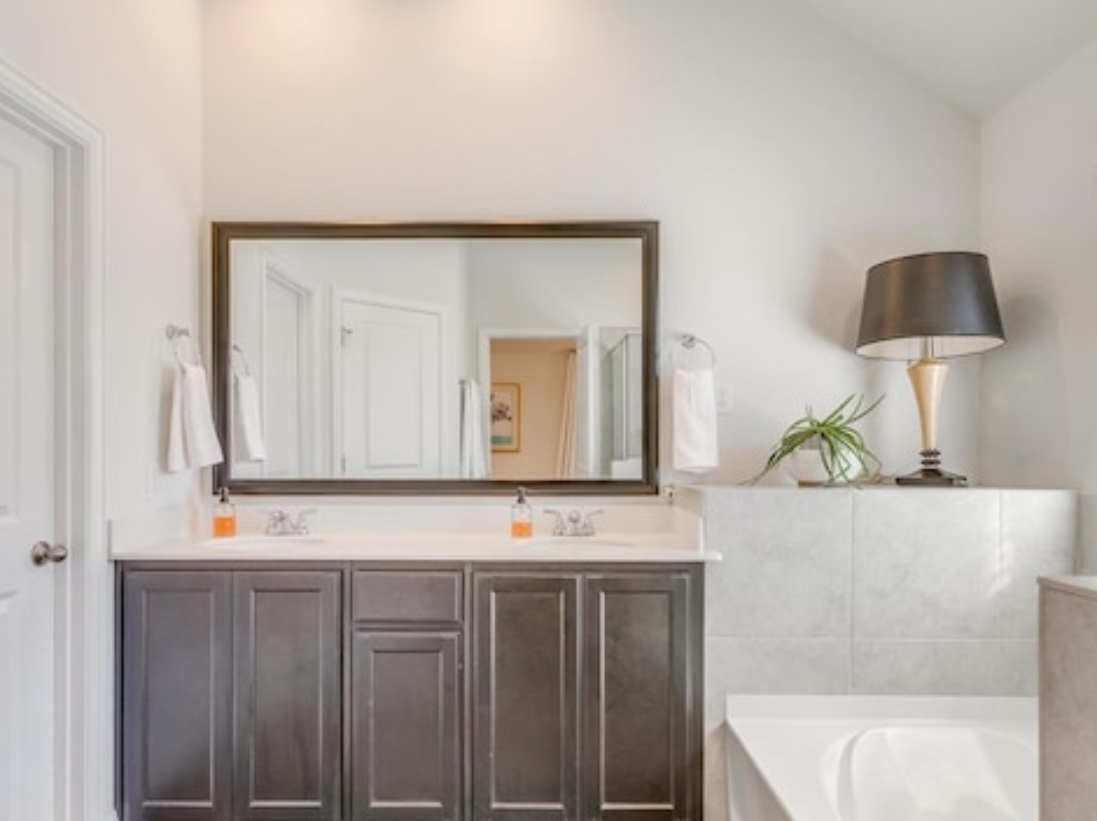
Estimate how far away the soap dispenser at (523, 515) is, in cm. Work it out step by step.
Edges: (521, 486), (521, 539)
Actual span: about 17.9 cm
Span in pixels = 539 - 486 = 53 px
Focal length: about 760 px
Depth = focal length * actual span / span in pixels = 760 * 17.9 / 53 = 256.7 cm
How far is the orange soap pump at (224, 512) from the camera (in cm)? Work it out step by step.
Edges: (223, 486), (223, 538)
Actual span: about 17.8 cm
Span in pixels = 538 - 486 = 52 px
Depth = focal length * actual span / span in pixels = 760 * 17.8 / 52 = 260.2 cm
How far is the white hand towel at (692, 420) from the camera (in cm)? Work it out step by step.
Edges: (695, 368), (694, 472)
Actual span: about 34.7 cm
Span in pixels = sqrt((695 - 694)^2 + (472 - 368)^2) = 104 px
Depth = focal length * actual span / span in pixels = 760 * 34.7 / 104 = 253.6 cm
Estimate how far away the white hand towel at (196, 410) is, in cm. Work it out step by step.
Edges: (176, 363), (196, 469)
Actual span: about 34.6 cm
Span in pixels = sqrt((196 - 176)^2 + (469 - 363)^2) = 108 px
Depth = focal length * actual span / span in pixels = 760 * 34.6 / 108 = 243.5 cm
